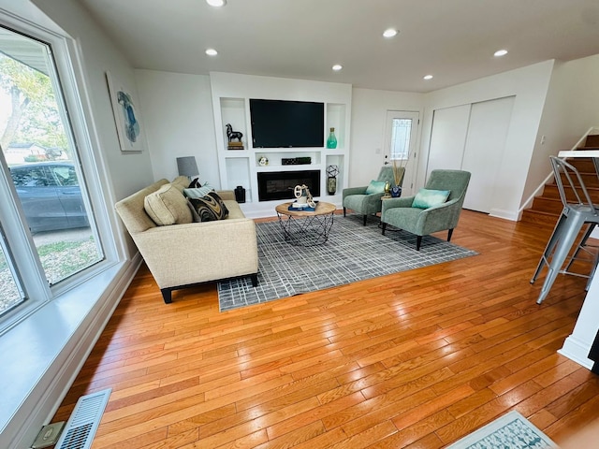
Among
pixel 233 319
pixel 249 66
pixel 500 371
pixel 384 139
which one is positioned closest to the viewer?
pixel 500 371

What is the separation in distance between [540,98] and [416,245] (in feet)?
10.4

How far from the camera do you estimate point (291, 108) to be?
436cm

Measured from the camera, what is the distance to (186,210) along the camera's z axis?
220 cm

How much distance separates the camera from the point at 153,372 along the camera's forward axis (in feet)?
4.42

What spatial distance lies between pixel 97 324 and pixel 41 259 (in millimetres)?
572

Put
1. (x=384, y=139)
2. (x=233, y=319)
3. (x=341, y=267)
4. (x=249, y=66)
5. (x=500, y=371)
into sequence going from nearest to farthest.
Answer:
(x=500, y=371), (x=233, y=319), (x=341, y=267), (x=249, y=66), (x=384, y=139)

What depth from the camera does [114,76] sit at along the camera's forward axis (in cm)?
266

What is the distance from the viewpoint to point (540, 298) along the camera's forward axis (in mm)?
1853

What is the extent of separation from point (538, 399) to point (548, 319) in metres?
0.84

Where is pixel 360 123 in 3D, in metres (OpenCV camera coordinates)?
(1.33, -2.20, 5.16)

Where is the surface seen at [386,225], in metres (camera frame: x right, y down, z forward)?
(1.34, 0.02, 3.66)

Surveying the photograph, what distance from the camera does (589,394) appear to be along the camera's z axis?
1.17 metres

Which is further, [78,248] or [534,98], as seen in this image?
[534,98]

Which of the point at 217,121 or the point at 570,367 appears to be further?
the point at 217,121

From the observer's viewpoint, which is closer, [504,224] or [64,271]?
[64,271]

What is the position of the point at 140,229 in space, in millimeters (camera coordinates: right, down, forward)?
(-1172, 38, 1756)

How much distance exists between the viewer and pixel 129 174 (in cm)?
274

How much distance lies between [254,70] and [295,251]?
9.81 ft

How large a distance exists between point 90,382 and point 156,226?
1.03 meters

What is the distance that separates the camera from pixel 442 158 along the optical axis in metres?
5.32

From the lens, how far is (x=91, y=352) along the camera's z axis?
1.50m

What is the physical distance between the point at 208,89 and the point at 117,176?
8.30 feet
